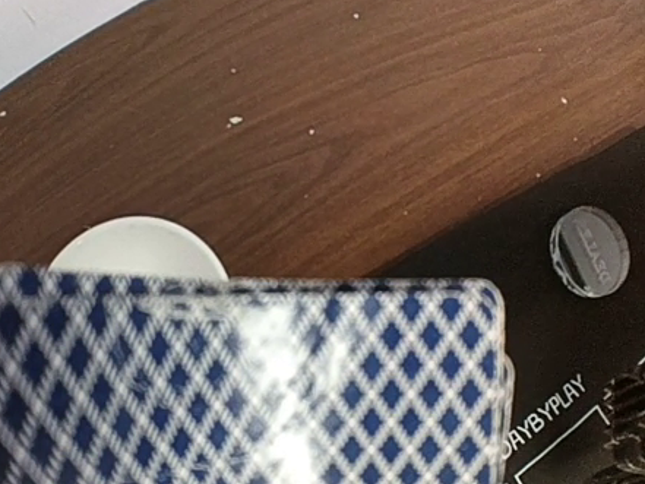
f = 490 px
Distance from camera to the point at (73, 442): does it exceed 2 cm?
Yes.
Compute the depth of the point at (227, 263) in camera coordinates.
It's 30.0 cm away.
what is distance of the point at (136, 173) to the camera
32.5 cm from the camera.
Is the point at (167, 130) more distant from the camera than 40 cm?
No.
